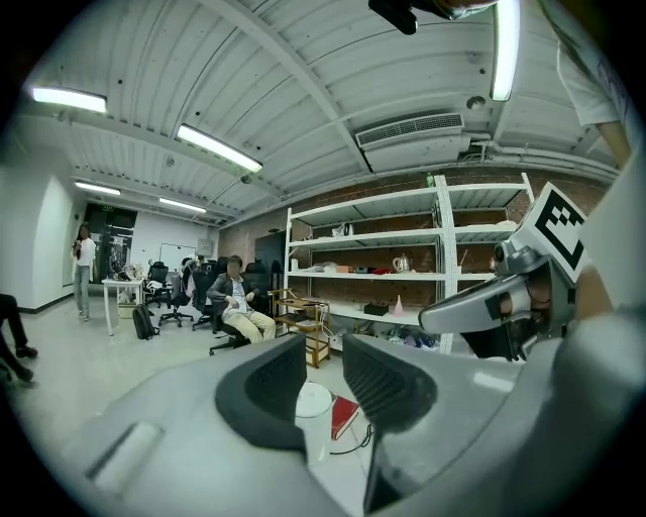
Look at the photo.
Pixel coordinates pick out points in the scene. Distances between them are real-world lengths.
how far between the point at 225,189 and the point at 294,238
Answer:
6.3 ft.
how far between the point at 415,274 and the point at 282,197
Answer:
9.3 ft.
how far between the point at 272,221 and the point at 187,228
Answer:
10.3 ft.
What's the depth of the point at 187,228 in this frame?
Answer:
12.3 ft.
